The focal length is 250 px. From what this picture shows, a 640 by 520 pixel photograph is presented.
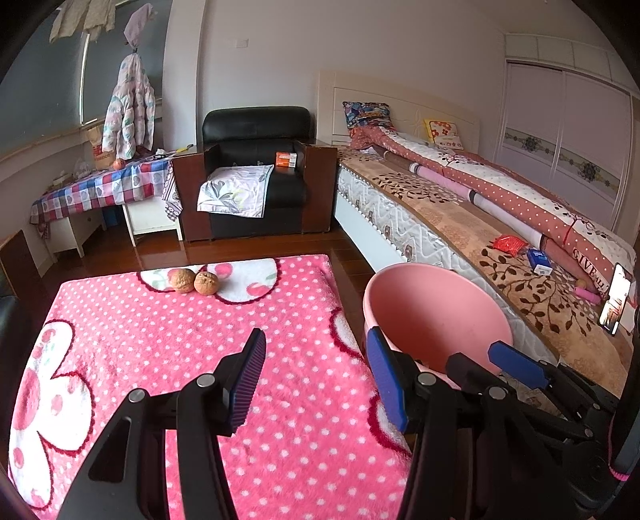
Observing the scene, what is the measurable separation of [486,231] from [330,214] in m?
1.011

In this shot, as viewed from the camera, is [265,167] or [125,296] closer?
[125,296]

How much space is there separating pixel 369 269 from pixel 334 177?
0.557 metres

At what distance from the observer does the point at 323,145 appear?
124.2 centimetres

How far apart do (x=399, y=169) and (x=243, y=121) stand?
1.145m

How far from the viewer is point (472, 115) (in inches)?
70.56

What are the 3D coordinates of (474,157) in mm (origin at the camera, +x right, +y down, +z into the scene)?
(1406, -1032, 1718)

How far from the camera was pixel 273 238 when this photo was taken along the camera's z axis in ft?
4.785

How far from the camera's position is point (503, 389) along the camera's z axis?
62 mm

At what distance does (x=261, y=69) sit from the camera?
138.0 cm

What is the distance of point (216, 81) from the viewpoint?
4.425 feet

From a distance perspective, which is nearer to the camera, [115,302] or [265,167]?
[115,302]

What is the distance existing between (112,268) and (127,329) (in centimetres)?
132.7

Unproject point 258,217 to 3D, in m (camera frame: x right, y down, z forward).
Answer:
(-0.326, -0.298, 1.297)

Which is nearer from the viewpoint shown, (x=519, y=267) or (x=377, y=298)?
(x=377, y=298)

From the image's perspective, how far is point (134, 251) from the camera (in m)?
1.277

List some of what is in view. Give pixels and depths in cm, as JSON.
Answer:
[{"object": "pink dotted blanket", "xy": [160, 344], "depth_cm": 25.1}]

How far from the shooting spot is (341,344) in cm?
27.0
